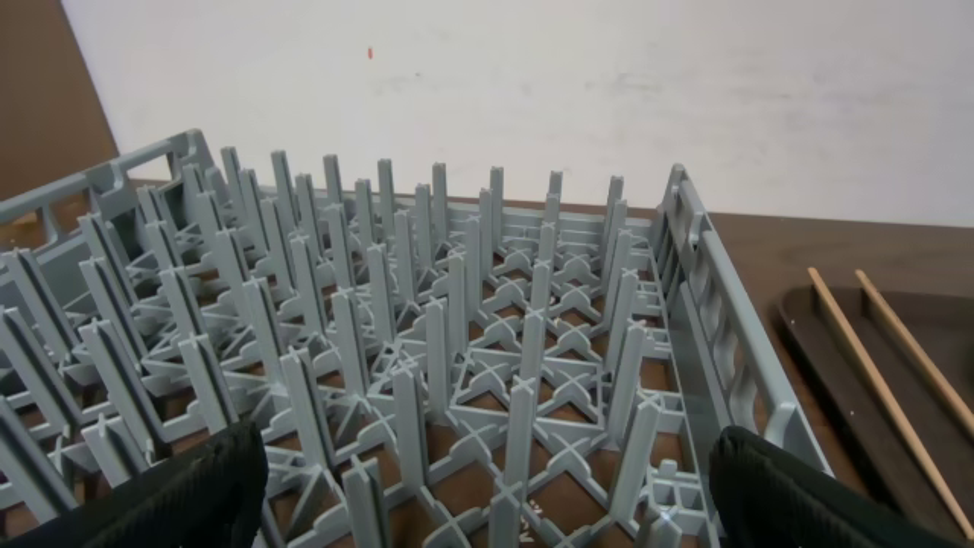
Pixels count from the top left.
[request] Please estimate how far the thin stick at (840, 324) lies ahead of the gripper tips along its pointing axis.
A. 0.14 metres
B. 0.07 metres
C. 0.25 metres
[reply] C
[request] Which way is the thin stick at (840, 324), left or right of the gripper jaws?
A. right
B. left
[reply] A
